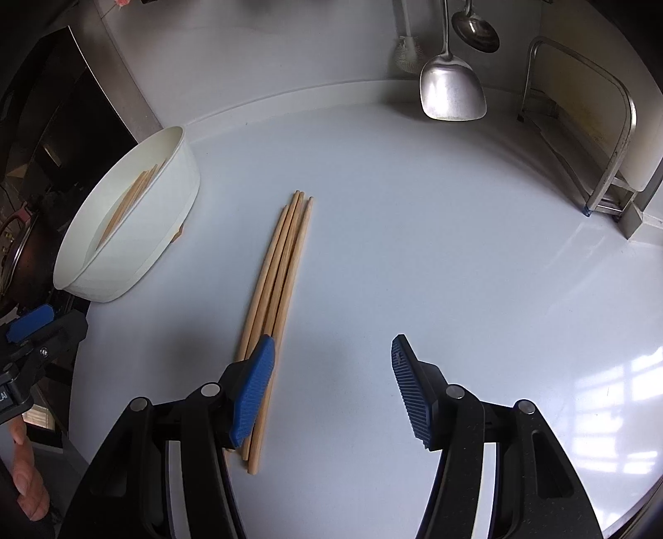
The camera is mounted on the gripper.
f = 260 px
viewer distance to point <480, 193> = 20.9 centimetres
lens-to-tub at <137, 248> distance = 20.4 centimetres
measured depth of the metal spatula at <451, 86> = 22.3 centimetres
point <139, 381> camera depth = 18.3 centimetres
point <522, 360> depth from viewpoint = 13.7 centimetres
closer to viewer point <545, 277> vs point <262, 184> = point <545, 277>
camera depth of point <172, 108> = 33.3 centimetres
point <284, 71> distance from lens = 29.7 centimetres
